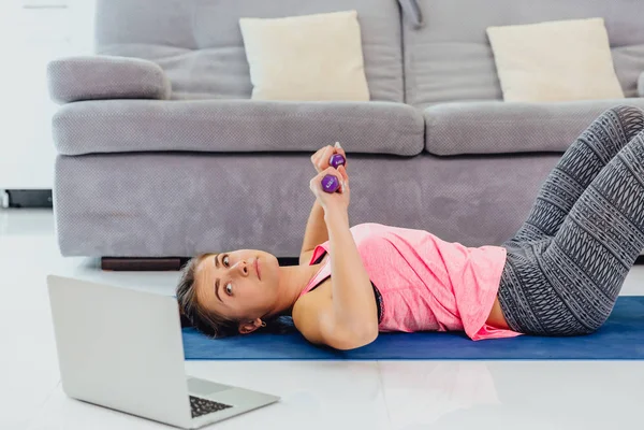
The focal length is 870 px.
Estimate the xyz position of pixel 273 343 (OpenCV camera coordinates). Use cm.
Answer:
(-11, 30, 202)

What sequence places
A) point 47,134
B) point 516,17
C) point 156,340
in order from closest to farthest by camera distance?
point 156,340 → point 516,17 → point 47,134

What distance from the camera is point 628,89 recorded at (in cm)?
355

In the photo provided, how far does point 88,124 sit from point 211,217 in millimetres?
490

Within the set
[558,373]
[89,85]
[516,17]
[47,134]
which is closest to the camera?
[558,373]

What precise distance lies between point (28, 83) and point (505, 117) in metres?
2.63

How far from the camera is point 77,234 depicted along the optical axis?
2844mm

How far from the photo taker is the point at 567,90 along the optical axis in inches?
133

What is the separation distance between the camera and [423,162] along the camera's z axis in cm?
288

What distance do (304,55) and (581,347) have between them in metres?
1.86

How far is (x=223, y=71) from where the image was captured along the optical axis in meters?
3.52

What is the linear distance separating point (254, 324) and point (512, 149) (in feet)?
3.99

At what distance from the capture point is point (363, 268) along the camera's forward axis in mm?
1777

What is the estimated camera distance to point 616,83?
11.2 feet

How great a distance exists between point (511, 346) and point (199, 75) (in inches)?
78.1

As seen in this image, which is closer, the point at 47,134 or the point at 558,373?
the point at 558,373

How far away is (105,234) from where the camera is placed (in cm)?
285

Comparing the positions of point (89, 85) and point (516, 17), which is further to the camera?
point (516, 17)

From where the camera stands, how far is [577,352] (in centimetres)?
191

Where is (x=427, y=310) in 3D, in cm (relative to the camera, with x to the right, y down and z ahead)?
(25, 22, 202)

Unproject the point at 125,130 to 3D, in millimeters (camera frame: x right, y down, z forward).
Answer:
(-626, -268, 2770)

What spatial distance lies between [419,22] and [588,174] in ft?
5.57
